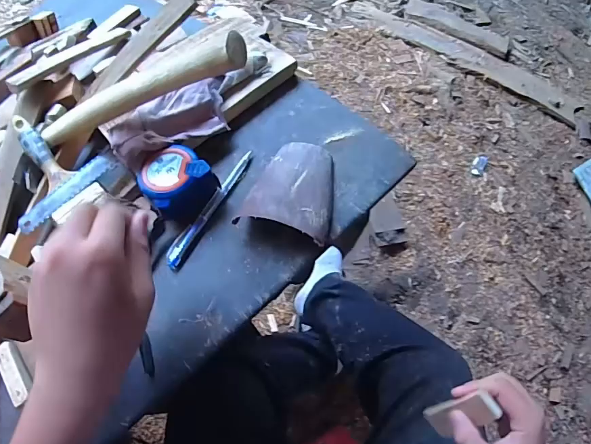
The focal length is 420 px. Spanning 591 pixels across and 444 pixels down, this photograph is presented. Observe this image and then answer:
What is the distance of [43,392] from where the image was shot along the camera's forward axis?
0.205m

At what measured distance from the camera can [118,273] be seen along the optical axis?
232mm

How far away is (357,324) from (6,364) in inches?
23.72

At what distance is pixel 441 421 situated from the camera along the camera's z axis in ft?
1.144

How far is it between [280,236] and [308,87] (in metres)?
0.188

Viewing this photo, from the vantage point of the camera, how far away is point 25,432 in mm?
200

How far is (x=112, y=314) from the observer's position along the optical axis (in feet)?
0.729

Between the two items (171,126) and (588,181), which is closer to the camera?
(171,126)

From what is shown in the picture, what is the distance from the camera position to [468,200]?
127.8cm

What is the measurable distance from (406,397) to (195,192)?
40.3 cm

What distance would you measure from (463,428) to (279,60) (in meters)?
0.413

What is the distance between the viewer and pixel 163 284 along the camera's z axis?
35.5 centimetres

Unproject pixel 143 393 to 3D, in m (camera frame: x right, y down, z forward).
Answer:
(-0.127, 0.141, 0.310)

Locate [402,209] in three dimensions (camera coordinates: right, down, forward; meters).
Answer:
(0.319, -0.042, 1.227)

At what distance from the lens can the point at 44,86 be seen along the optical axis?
0.433m

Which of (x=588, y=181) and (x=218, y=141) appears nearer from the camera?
(x=218, y=141)

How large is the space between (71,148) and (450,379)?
1.828ft

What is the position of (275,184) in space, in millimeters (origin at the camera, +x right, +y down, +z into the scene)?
(-17, -33, 364)

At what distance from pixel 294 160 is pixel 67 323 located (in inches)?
9.54

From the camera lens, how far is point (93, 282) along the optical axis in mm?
217
